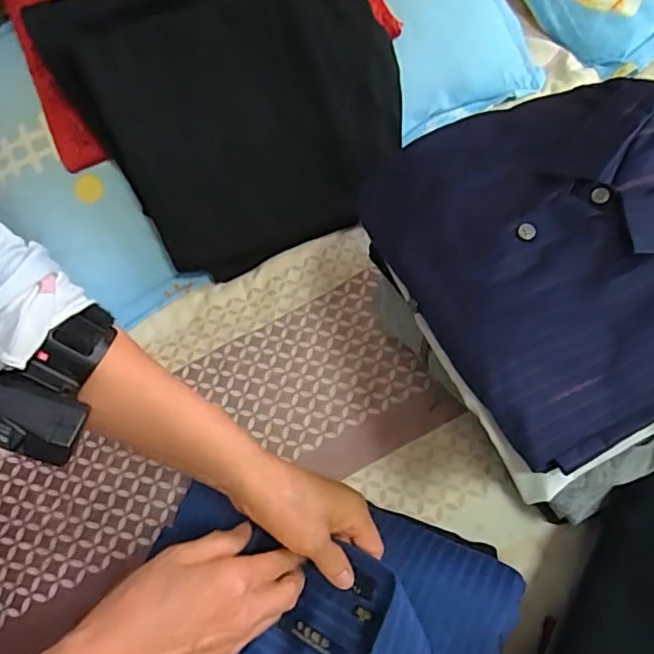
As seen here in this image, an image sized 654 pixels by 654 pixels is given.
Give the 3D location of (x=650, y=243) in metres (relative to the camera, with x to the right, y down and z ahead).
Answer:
(0.209, -0.053, 0.349)

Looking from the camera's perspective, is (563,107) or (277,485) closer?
(277,485)

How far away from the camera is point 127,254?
67.5 cm

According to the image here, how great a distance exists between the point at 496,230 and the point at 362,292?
26.6cm

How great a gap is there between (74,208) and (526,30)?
0.622 meters

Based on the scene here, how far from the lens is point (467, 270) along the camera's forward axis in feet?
1.219

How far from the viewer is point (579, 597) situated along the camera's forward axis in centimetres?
40.1

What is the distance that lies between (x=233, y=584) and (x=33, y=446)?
0.136 m

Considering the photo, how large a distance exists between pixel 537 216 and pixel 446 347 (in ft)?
0.372

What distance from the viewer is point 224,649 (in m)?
0.340

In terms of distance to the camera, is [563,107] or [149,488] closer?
[563,107]

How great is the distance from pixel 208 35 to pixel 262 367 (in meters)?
0.359

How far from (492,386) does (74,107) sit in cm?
55.6

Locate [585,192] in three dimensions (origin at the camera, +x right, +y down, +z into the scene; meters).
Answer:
(0.179, -0.092, 0.378)

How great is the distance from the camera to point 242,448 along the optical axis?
14.54 inches

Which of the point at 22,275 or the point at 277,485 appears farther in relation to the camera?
the point at 277,485

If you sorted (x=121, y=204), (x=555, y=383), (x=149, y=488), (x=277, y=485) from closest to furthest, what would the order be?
1. (x=555, y=383)
2. (x=277, y=485)
3. (x=149, y=488)
4. (x=121, y=204)

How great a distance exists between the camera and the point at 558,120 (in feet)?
1.465

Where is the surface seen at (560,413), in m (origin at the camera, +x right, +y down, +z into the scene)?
(0.136, 0.050, 0.314)

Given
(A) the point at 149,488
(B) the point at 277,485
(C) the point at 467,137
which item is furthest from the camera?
(A) the point at 149,488

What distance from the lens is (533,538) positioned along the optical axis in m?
0.489

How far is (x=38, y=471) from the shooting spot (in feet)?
1.954

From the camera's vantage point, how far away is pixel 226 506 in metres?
0.479
